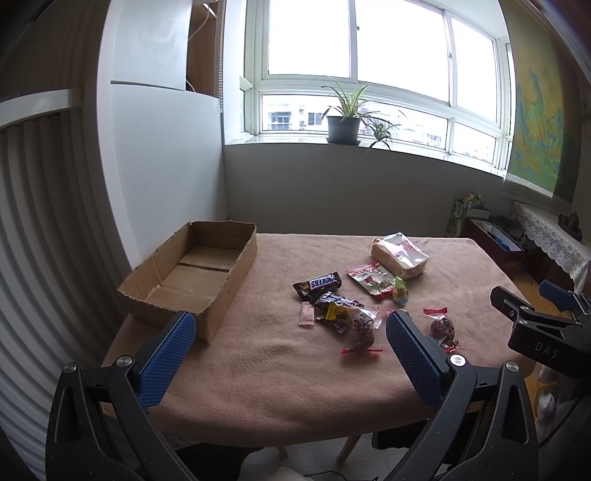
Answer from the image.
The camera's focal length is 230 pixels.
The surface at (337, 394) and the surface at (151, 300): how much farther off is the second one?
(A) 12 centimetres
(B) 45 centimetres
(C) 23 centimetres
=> A
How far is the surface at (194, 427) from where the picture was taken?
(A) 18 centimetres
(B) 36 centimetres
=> A
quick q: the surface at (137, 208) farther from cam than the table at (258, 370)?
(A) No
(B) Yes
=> B
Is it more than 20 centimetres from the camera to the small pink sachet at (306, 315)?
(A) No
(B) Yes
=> B
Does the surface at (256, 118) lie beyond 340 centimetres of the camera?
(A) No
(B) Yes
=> A
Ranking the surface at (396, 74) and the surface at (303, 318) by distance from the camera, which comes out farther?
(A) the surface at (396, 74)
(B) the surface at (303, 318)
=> A
